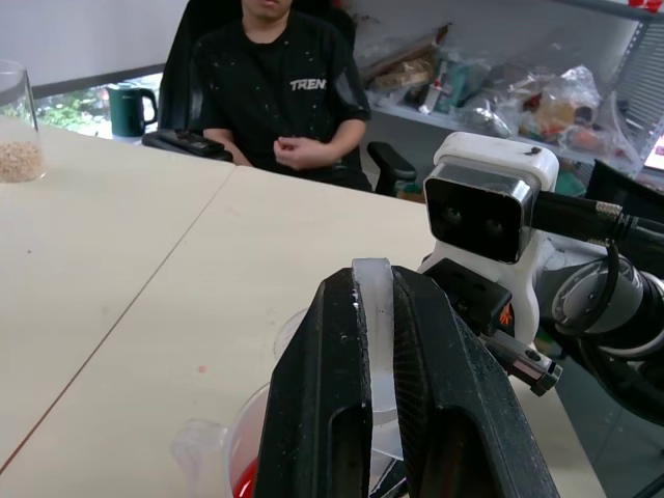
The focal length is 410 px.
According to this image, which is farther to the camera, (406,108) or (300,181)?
(406,108)

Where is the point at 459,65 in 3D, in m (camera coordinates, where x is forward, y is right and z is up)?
(1.390, 0.430, 0.641)

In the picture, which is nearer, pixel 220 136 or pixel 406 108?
pixel 220 136

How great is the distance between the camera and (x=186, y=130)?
1.038 m

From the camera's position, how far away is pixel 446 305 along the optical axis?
0.078m

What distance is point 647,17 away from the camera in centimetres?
125.5

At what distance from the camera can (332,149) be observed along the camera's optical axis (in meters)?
1.037

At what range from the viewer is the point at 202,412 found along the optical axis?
269 millimetres

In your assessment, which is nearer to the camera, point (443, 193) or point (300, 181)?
point (443, 193)

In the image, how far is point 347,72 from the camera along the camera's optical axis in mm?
1032

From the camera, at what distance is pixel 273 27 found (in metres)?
0.968

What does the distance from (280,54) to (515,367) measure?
0.997 meters

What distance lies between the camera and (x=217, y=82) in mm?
1001

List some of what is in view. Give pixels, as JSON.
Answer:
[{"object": "pale plunger", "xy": [374, 341]}]

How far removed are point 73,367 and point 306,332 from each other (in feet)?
0.914

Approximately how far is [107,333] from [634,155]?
5.316 feet

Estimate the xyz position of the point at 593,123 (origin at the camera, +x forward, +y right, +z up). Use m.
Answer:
(1.338, 0.862, 0.427)

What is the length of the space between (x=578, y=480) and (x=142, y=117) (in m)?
1.554
